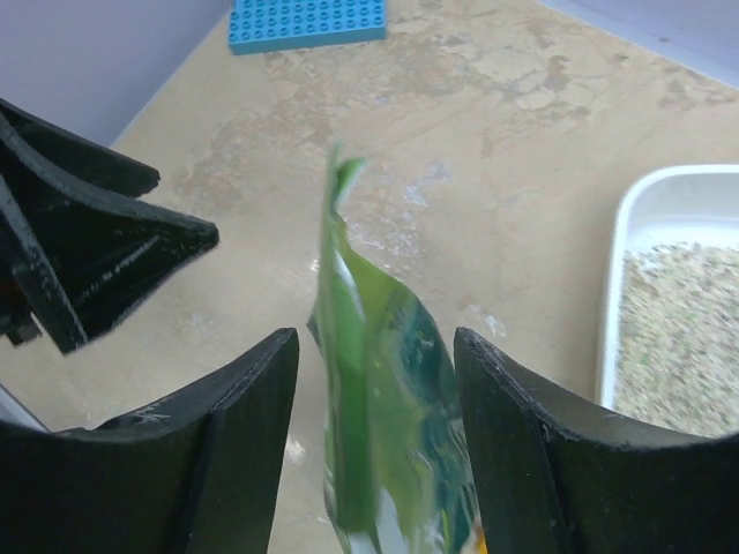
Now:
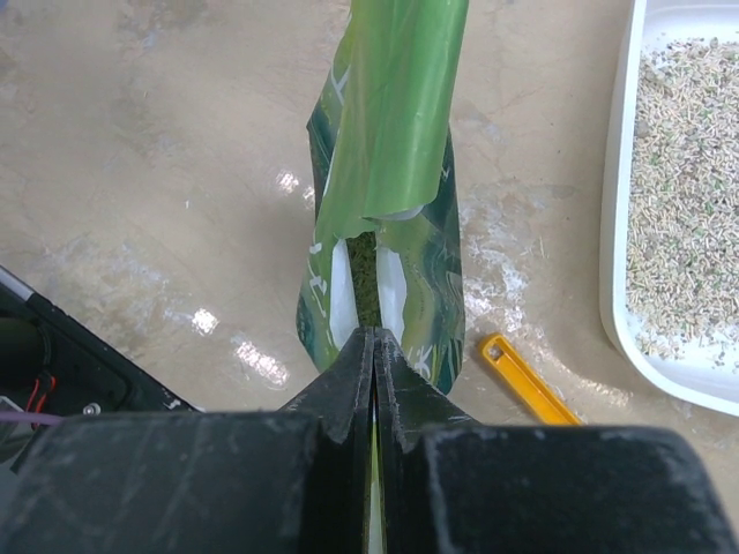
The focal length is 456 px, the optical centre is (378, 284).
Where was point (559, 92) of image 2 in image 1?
[554, 288]
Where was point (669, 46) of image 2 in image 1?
[654, 248]
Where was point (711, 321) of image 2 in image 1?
hidden
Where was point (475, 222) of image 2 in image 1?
hidden
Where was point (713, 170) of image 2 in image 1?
[700, 375]
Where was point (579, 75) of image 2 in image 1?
[572, 272]
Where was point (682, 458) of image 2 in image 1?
on the gripper
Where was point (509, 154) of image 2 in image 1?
[508, 345]
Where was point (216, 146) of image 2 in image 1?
[243, 326]
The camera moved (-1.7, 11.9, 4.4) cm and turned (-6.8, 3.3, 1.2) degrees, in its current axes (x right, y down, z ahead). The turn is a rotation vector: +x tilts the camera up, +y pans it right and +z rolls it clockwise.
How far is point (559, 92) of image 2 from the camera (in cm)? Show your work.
Same point in image 1: (554, 288)
Lens distortion: small
Without the rotation = (554, 288) rotated by (6.8, -3.3, -1.2) degrees = (525, 231)
Shift in y = 231 − 92 = 139 px
Pixels from centre = 231 − 284 = -53 px
Depth = (focal length × move down − pixels from centre × move ahead) / shift = (456 × 11.9 − (-53) × 4.4) / 139 = (5426.4 − (-233.2)) / 139 = 5659.6 / 139 = 40.7 cm
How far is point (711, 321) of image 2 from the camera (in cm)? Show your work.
Same point in image 1: hidden, so can't triangulate
Depth by eye ≈ 36.2 cm
